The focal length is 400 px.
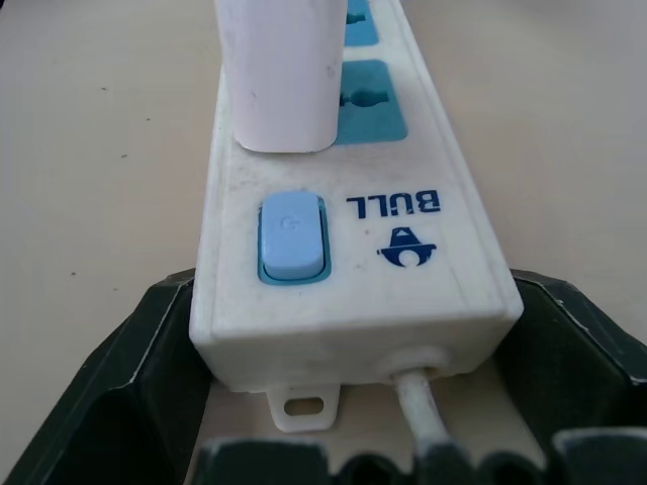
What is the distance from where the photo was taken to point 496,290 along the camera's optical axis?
66 mm

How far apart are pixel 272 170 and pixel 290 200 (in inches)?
0.47

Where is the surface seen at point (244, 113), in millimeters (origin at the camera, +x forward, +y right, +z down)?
(80, -15, -26)

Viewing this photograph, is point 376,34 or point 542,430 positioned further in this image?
point 376,34

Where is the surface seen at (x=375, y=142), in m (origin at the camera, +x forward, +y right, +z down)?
(0.088, 0.013, -0.022)

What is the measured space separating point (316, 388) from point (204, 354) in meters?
0.026

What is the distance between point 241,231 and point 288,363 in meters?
0.026

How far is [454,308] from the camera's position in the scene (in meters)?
0.065

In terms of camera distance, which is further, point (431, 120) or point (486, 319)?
point (431, 120)

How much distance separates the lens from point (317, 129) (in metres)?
0.083

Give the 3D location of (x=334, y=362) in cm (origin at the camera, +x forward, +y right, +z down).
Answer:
(7.2, 0.3, 2.2)

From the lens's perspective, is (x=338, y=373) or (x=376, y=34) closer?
(x=338, y=373)

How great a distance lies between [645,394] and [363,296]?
4.2 centimetres

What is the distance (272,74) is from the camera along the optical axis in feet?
0.239

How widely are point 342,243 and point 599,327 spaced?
0.044 m

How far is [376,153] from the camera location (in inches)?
3.41

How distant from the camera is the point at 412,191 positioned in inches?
3.15

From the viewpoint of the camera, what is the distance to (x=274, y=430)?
0.299 feet

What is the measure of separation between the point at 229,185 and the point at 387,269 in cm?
3.7

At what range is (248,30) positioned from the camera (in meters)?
0.067

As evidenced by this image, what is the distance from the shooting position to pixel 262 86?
75mm
